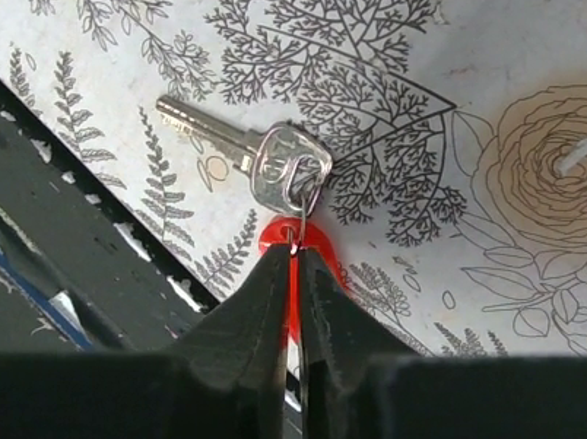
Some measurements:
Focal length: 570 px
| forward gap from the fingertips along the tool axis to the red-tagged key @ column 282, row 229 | 10 millimetres |
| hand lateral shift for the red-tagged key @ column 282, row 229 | 3 millimetres to the left |
